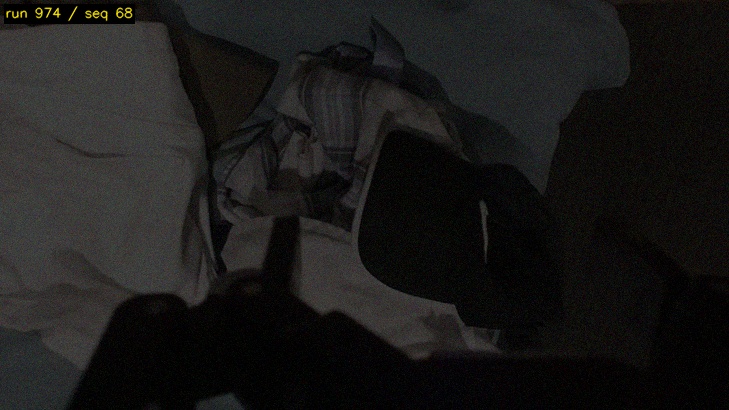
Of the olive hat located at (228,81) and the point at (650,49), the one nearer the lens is the olive hat located at (228,81).
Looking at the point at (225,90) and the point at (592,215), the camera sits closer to the point at (225,90).
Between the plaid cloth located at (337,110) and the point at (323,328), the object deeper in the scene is the plaid cloth located at (337,110).
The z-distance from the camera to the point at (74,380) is 0.628 m.
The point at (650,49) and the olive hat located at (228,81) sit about 1.138 m from each other.
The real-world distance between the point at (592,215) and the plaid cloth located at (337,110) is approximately 1.144 m.
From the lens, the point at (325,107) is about 0.446 m away.
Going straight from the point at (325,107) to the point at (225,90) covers 0.110 m.
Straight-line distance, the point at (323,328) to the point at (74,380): 0.653 m.
